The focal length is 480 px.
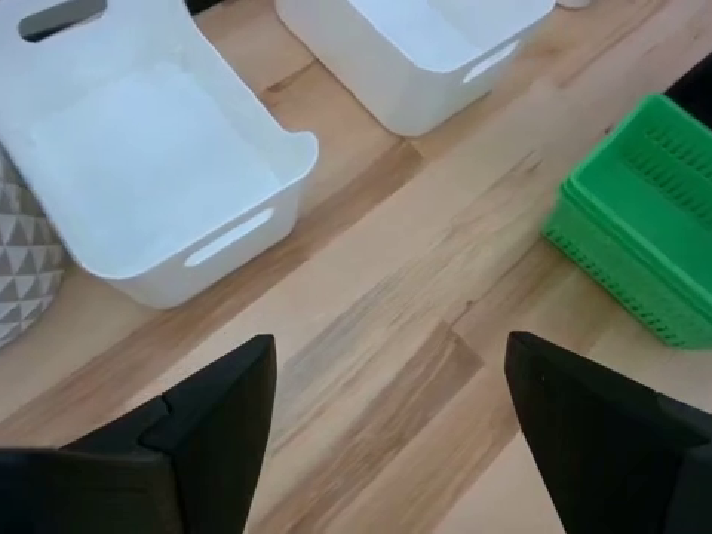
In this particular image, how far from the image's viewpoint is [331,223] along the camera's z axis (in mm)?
339

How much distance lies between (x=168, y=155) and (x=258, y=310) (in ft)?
0.435

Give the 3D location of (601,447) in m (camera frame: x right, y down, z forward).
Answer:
(0.037, 0.028, 0.073)

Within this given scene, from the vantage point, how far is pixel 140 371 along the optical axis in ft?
0.930

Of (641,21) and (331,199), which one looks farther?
(641,21)

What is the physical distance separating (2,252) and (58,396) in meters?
0.094

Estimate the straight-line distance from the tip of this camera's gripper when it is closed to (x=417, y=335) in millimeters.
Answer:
213

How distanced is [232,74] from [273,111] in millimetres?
63

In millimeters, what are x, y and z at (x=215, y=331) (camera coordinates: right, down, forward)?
(-88, 40, 299)

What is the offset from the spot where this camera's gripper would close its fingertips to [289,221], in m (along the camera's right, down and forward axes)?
(-0.050, -0.049, 0.198)

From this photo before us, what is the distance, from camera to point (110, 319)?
11.49 inches

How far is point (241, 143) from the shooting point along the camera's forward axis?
349mm

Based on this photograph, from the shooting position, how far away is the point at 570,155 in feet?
1.296

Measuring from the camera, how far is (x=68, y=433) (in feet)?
0.872

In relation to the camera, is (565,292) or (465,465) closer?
(465,465)

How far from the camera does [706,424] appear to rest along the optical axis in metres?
0.064

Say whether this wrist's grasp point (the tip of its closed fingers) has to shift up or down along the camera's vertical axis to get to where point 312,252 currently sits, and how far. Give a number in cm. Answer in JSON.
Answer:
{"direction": "up", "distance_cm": 3.0}

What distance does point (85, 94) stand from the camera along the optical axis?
34.3cm

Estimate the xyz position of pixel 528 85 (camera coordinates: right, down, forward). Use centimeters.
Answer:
(14.9, -15.7, 41.7)

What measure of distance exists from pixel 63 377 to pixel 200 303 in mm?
89

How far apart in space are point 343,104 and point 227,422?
340mm

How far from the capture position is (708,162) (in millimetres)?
348

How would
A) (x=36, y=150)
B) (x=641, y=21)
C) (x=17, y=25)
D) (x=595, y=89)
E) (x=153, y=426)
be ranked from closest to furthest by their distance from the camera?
(x=153, y=426), (x=17, y=25), (x=36, y=150), (x=595, y=89), (x=641, y=21)

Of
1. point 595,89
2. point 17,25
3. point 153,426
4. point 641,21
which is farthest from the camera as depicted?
point 641,21

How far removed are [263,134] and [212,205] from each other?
6.0 centimetres

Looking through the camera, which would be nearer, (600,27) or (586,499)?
(586,499)

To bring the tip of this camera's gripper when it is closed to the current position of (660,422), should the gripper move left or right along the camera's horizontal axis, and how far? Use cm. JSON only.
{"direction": "right", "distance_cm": 3.3}
